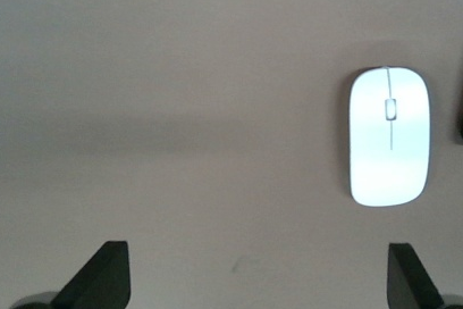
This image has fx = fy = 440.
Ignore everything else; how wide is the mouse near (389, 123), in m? Somewhere near 0.056 m.
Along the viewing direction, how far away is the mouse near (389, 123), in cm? Estimated at 30.7 cm.
